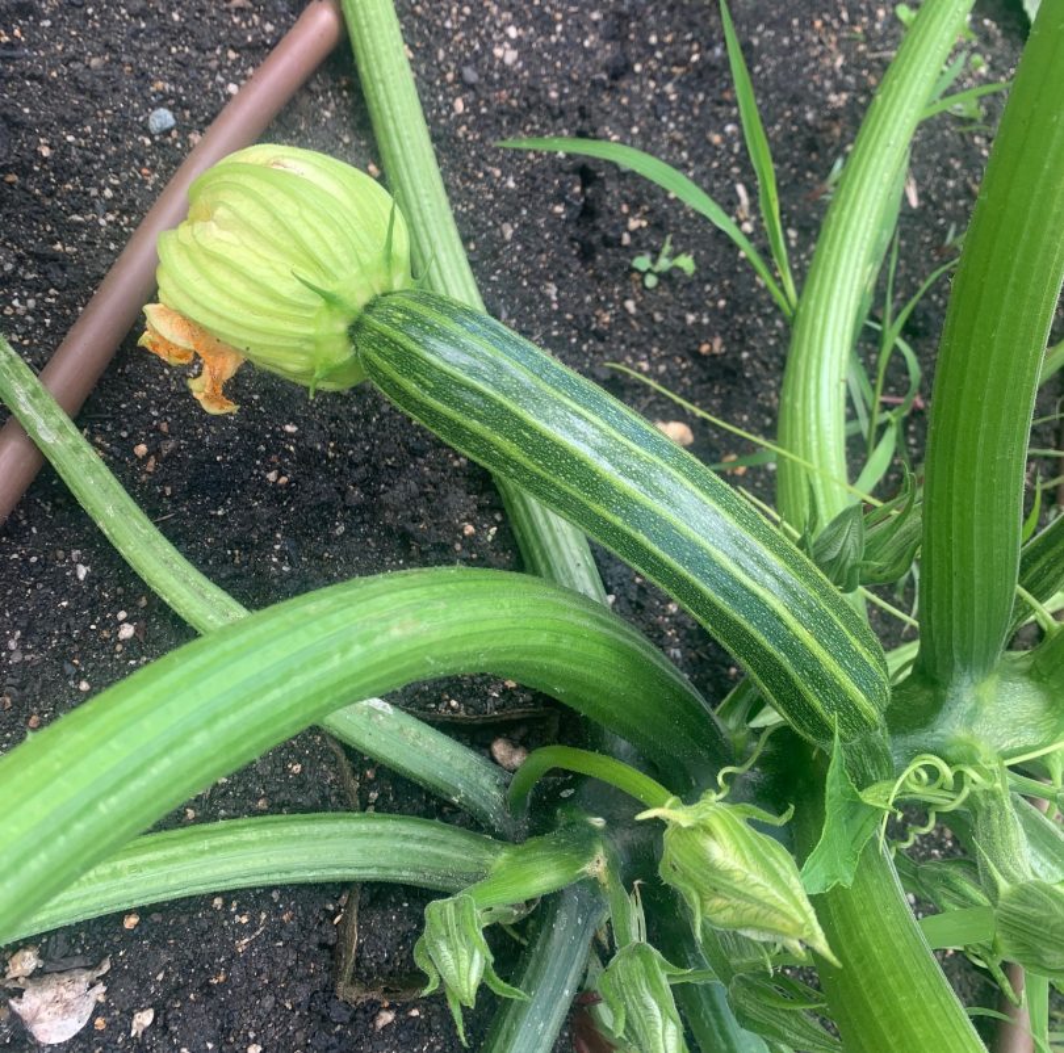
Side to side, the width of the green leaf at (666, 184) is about 0.3 inches.
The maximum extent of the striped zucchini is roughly 6.7 inches.
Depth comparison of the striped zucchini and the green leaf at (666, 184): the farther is the green leaf.
